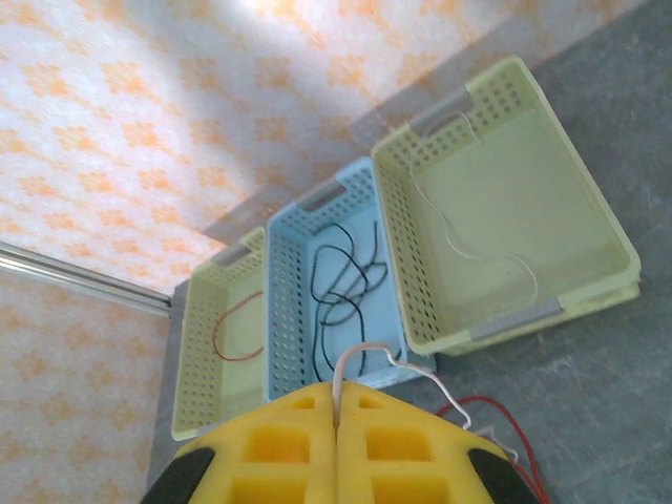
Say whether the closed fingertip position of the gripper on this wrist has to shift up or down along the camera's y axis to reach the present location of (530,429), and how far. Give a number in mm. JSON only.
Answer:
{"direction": "down", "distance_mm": 137}

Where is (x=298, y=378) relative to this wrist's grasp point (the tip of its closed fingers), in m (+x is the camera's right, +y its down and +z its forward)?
(-0.057, 0.142, 0.467)

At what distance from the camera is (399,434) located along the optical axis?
0.231ft

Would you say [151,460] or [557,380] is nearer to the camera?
[557,380]

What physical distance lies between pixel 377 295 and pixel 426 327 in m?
0.124

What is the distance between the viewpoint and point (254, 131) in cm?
60.5

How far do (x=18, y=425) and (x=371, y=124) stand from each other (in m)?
0.784

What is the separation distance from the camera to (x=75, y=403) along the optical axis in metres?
0.782

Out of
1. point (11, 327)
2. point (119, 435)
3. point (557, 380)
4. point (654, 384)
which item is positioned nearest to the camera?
point (654, 384)

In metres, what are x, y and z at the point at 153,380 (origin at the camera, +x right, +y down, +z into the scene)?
(-0.419, 0.297, 0.916)

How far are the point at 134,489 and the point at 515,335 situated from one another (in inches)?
31.37

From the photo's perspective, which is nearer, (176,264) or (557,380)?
(557,380)

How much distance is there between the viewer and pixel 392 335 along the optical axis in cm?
52.1

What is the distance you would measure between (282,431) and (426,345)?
344 millimetres

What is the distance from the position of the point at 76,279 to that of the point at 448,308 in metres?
0.777

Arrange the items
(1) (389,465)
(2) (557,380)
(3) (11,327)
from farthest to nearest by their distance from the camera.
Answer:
(3) (11,327)
(2) (557,380)
(1) (389,465)

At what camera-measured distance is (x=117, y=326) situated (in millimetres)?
904

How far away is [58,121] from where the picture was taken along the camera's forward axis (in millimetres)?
562

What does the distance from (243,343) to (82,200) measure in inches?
14.55

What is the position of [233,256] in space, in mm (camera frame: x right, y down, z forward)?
(-186, 14, 717)

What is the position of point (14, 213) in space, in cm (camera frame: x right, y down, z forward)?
(-57.0, -6.1, 71.1)

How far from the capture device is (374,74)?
0.540 m

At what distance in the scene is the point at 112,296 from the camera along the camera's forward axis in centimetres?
91.3

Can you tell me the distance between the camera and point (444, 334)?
46.8 cm

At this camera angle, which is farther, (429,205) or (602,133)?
(429,205)

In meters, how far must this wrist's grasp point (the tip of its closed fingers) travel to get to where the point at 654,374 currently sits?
0.370

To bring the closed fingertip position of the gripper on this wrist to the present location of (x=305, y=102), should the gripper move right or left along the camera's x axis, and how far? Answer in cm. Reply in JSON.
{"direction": "left", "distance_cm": 4.9}
